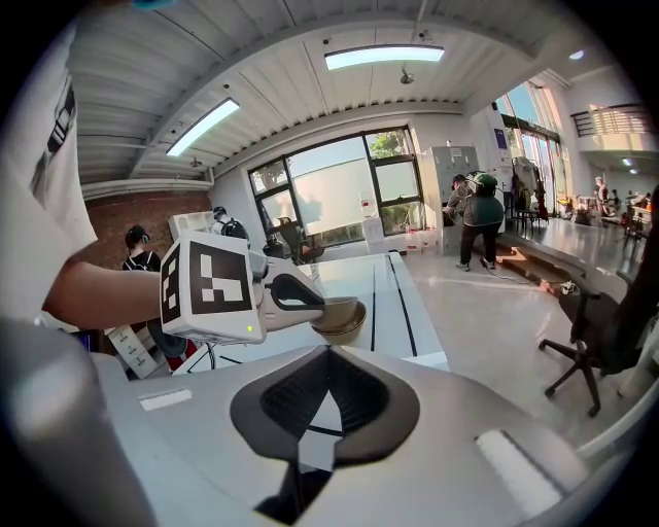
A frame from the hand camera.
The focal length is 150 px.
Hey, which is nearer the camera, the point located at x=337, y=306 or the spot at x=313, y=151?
the point located at x=337, y=306

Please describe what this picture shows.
A wide-angle view over a gripper shows a person's arm with a white device bearing black-and-white square markers, beside a bowl on a pale table in a bright workspace where other people are present.

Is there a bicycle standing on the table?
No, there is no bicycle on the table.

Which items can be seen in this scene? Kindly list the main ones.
Gripper, patterned marker cube, bowl, table, office chair, windows, ceiling lights, people

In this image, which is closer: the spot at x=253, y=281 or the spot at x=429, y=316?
the spot at x=253, y=281

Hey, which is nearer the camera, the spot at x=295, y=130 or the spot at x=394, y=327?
the spot at x=394, y=327

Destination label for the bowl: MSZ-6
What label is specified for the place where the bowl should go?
MSZ-6

